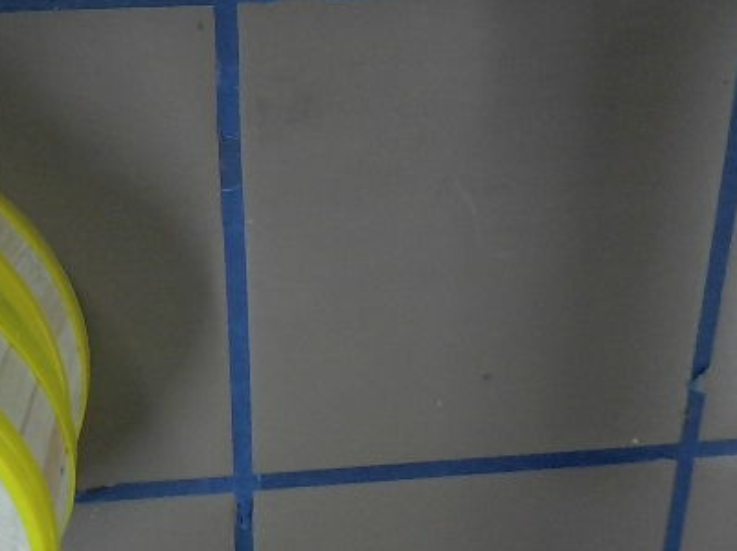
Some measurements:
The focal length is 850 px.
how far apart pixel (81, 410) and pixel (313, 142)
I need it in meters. 0.159m
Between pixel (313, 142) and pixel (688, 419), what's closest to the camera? pixel (313, 142)
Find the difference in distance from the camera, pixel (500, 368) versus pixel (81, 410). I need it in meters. 0.061m
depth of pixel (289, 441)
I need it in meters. 0.427m
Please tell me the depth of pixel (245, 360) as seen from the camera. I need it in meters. 0.409m
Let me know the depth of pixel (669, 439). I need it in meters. 0.464m
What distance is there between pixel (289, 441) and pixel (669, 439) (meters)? 0.200m
